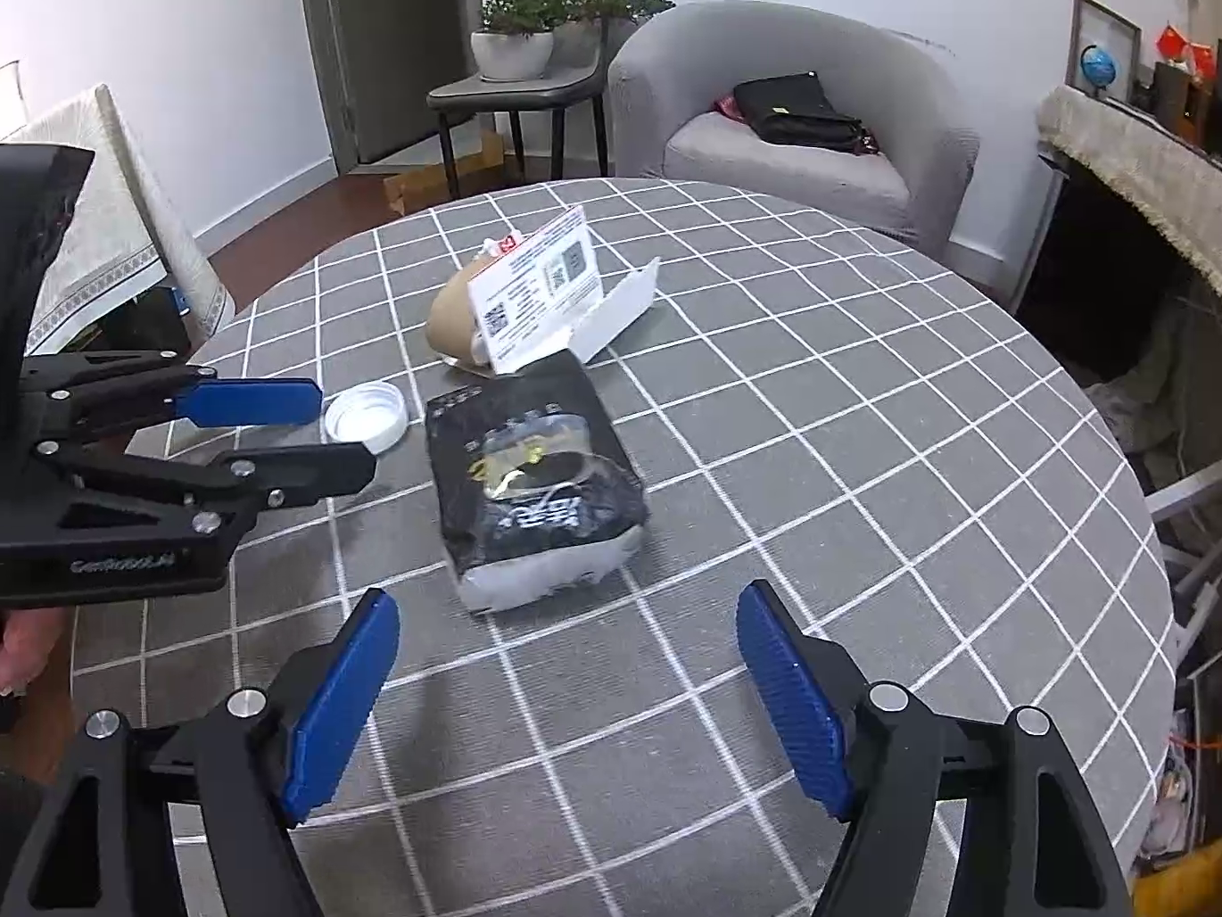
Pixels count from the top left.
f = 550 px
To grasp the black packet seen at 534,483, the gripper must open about 0.053 metres.
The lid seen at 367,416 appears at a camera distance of 0.199 metres.
